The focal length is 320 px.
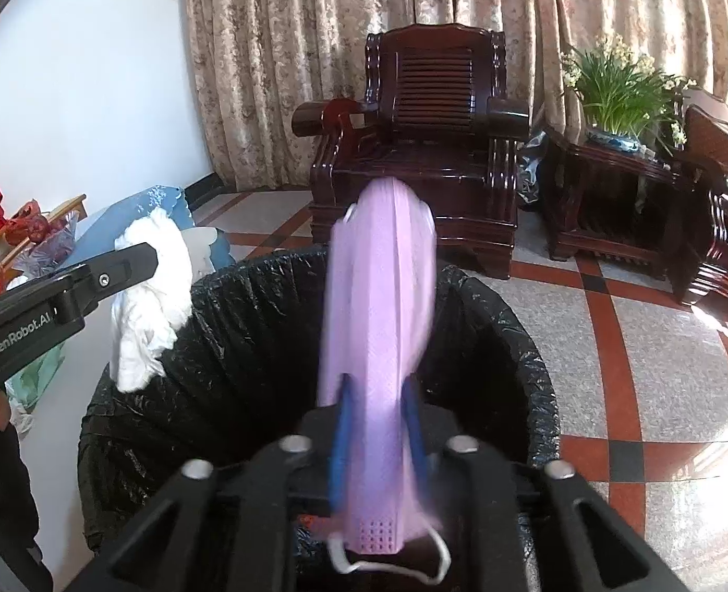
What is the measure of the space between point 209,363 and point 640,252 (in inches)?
58.57

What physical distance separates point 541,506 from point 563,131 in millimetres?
1486

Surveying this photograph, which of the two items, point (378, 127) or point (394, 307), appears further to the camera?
point (378, 127)

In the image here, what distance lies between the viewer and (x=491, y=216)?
960 millimetres

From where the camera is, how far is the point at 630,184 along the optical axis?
120.5cm

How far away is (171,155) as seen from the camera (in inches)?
76.05

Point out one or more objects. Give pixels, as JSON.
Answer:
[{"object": "floor", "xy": [715, 381]}]

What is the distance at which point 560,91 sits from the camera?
111.9 centimetres

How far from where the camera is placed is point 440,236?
1065 millimetres

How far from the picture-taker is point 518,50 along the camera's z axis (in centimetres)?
109.2

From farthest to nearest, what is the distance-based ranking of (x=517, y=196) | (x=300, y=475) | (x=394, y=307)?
1. (x=517, y=196)
2. (x=394, y=307)
3. (x=300, y=475)

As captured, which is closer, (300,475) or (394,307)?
(300,475)

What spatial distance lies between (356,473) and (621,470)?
75.3 centimetres

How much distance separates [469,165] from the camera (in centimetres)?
103.6

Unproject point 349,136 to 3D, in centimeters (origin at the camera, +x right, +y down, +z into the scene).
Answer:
(-6.2, -63.2, 115.8)

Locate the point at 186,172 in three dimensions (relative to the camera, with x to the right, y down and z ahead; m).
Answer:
(-1.404, -0.980, 2.107)

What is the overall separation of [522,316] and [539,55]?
133.4cm

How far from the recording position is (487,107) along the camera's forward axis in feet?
2.563
